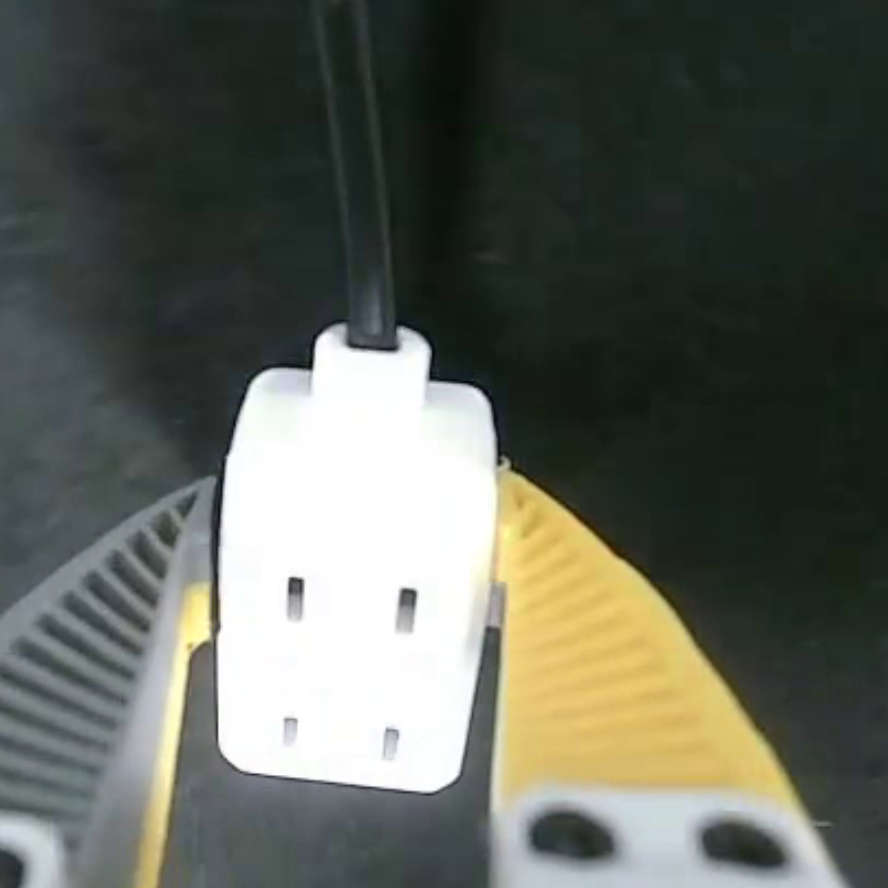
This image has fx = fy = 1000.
The white socket block at (364, 459): how wide, in mm? Tell me briefly.

About 29 millimetres.

What is the distance between the camera and the white socket block at (364, 459), in mm? Tell me briefly.

It's about 105 millimetres away.

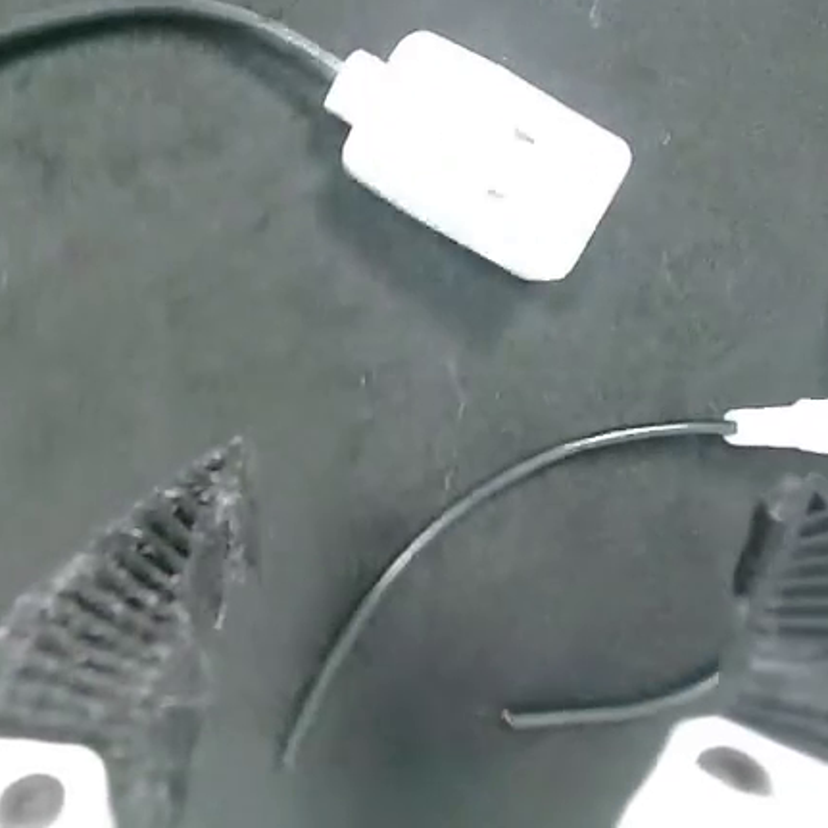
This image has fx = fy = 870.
The plug at (467, 146): how wide, in mm? Tell me briefly.

About 34 millimetres.

What is the distance between the camera and the plug at (467, 146), in mm? Tell me briefly.

It's about 169 millimetres away.

